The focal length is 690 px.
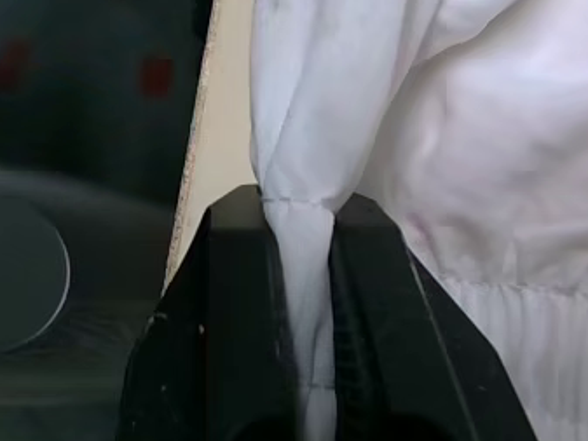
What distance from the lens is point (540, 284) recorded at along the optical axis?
4.01 inches

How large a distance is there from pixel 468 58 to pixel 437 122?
10 mm

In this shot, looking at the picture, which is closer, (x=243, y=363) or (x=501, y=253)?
(x=243, y=363)

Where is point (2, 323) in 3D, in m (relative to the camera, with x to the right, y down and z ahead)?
(-0.109, 0.039, 0.252)

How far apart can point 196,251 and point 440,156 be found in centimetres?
4.0

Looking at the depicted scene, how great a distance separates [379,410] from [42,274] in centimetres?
22.4

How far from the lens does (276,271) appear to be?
74mm

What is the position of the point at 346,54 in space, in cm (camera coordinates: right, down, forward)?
(0.6, -1.9, 7.8)

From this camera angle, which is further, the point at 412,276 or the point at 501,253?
the point at 501,253

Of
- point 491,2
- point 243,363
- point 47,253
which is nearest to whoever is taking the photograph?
point 243,363

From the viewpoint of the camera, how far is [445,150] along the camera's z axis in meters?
0.097

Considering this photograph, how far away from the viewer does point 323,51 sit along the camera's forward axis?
0.255 ft

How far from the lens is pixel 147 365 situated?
0.215ft

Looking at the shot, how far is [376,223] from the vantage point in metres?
0.078

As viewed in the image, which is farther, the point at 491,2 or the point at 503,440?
the point at 491,2

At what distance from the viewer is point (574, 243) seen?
0.328ft

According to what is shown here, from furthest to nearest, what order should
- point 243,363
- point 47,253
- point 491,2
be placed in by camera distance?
point 47,253 > point 491,2 > point 243,363

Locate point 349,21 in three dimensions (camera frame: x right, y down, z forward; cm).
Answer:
(0.6, -2.3, 7.7)

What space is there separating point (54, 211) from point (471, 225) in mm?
207

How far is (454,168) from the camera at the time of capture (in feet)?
0.319

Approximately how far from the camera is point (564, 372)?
10.0 cm
